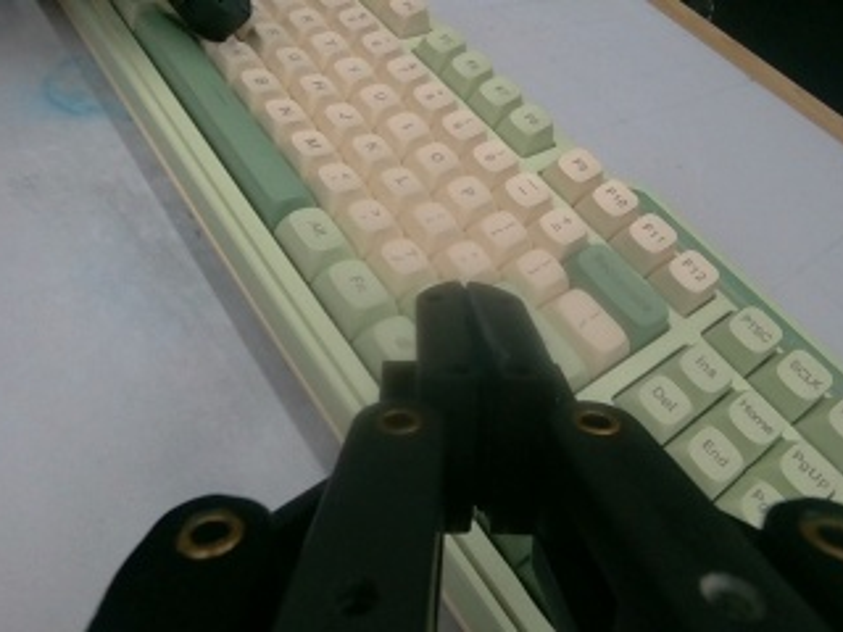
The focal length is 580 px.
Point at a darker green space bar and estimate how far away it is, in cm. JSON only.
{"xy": [272, 188], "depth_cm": 18.3}
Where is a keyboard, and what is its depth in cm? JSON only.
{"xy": [383, 177], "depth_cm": 19.5}
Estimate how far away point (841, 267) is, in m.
0.286
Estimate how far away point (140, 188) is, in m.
0.206
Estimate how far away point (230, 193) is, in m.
0.186
